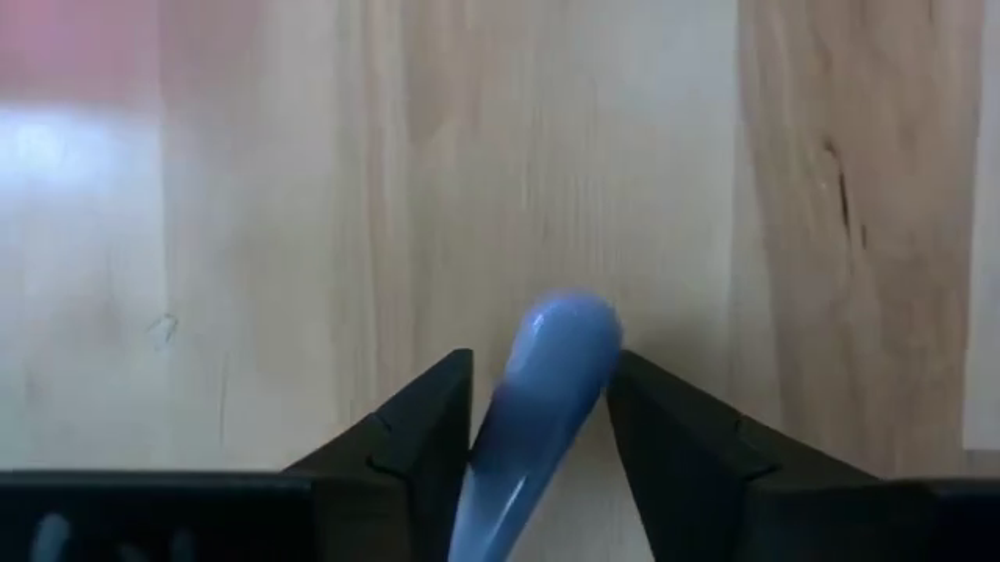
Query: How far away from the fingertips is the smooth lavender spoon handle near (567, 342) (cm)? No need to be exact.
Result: 3cm
